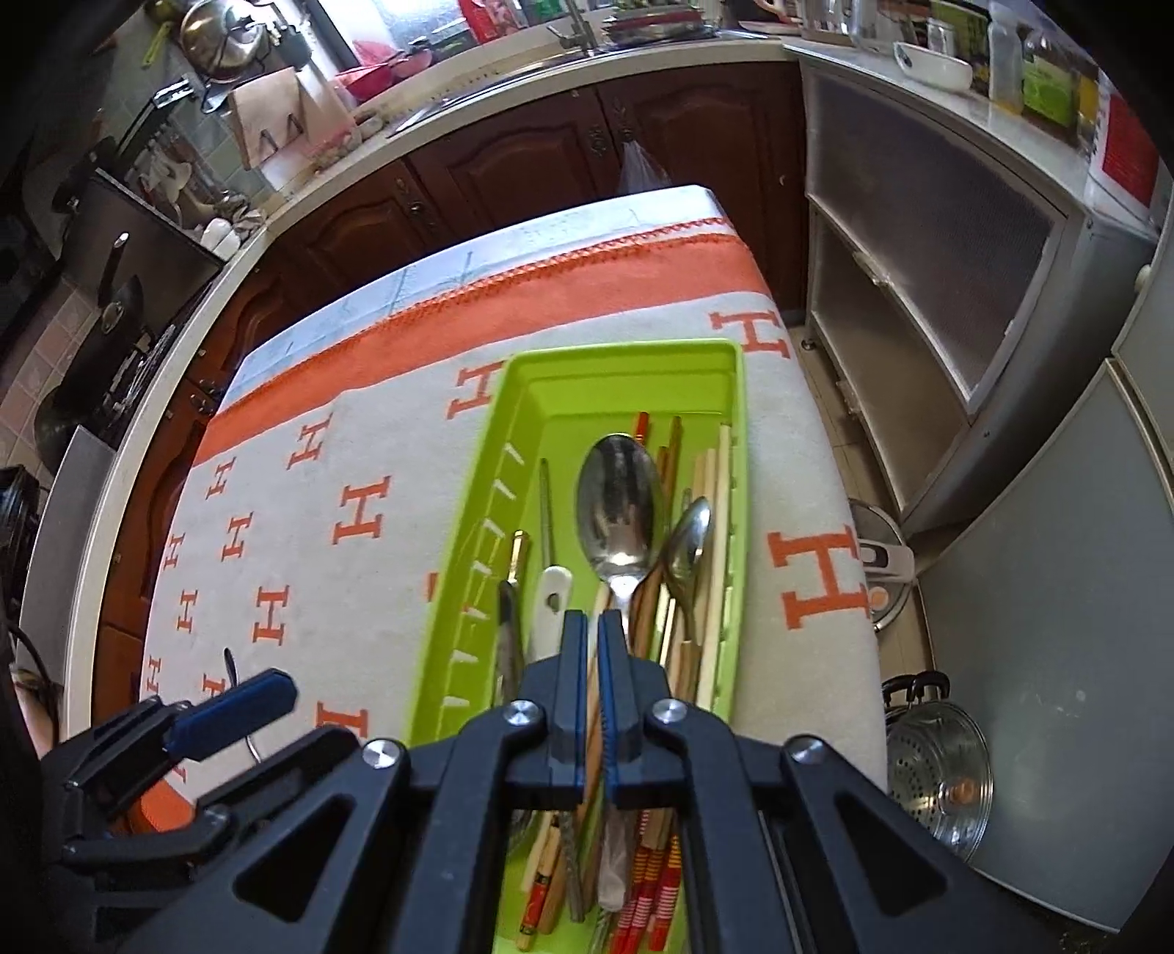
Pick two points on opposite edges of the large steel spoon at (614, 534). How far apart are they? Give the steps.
Physical size ≈ 3.6 cm
Edges: (578, 534), (663, 534)
Size in pixels = 663 − 578 = 85 px
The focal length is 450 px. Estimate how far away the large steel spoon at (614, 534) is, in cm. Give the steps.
Distance = focal length × physical size ÷ size in pixels = 450 × 3.6 ÷ 85 = 19.1 cm
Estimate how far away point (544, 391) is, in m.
0.235
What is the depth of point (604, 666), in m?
0.098
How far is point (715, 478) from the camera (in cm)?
20.2
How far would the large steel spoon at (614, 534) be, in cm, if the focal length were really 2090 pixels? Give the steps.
Distance = focal length × physical size ÷ size in pixels = 2090 × 3.6 ÷ 85 = 88.5 cm
